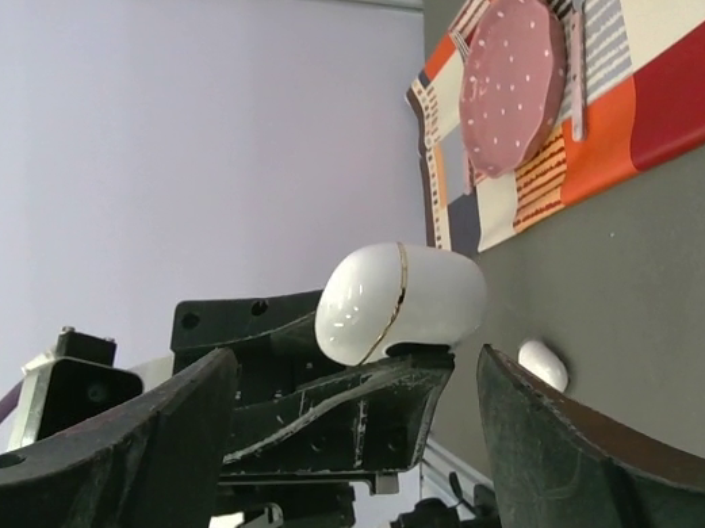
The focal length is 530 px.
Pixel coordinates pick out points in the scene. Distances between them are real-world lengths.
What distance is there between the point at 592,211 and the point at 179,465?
0.455 metres

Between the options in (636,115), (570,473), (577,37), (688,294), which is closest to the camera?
(570,473)

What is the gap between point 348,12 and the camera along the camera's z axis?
883mm

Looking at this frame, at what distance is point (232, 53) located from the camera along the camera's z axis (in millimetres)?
834

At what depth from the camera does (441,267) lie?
147mm

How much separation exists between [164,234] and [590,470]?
2.585 ft

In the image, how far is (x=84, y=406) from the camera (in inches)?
8.47

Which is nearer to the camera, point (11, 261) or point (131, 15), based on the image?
point (11, 261)

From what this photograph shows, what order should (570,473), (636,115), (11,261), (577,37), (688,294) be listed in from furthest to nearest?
(11,261)
(577,37)
(636,115)
(688,294)
(570,473)

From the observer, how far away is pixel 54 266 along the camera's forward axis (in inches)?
29.76

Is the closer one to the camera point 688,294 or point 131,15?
point 688,294

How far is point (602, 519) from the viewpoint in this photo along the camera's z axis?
0.069 m

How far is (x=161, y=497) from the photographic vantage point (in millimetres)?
91

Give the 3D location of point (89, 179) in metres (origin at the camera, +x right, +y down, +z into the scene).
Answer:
(-0.376, -0.121, 0.775)

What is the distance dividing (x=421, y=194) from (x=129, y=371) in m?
0.709

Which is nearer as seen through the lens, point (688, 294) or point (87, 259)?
point (688, 294)

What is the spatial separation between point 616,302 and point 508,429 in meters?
0.381

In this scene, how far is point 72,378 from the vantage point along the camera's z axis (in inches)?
8.45

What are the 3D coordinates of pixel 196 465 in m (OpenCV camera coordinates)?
(-0.032, 0.042, 0.110)

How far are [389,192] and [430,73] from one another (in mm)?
194

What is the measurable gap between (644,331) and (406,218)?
20.07 inches

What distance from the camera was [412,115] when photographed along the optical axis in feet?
2.944

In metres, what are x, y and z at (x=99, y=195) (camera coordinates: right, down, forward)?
(-0.364, -0.098, 0.776)
